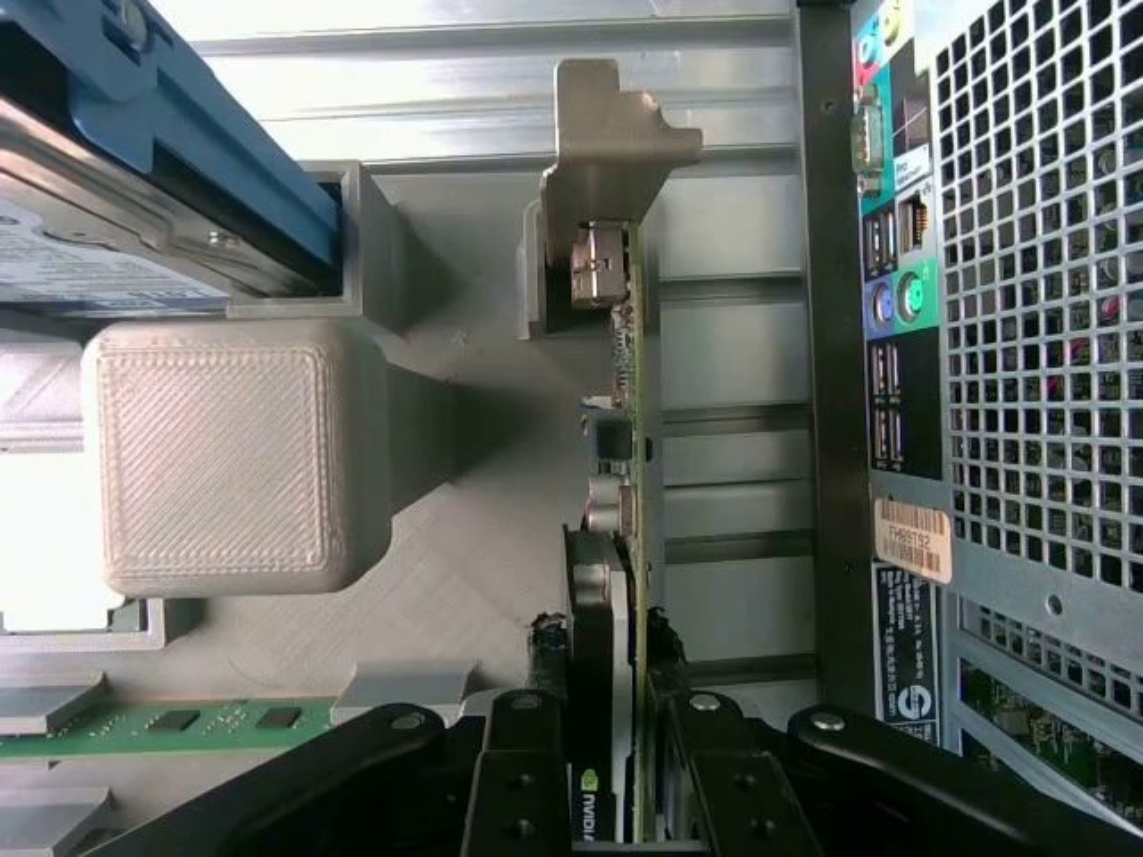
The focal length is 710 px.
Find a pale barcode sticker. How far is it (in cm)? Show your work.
Location: (911, 534)
Edge pixels: (913, 506), (913, 572)
Span in the image = 572 - 506 = 66 px
True span: about 1.7 cm
Distance = focal length * true span / span in the image = 710 * 1.7 / 66 = 18.3 cm
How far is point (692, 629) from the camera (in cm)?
22.0
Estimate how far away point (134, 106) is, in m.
0.09
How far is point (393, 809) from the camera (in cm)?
9.4
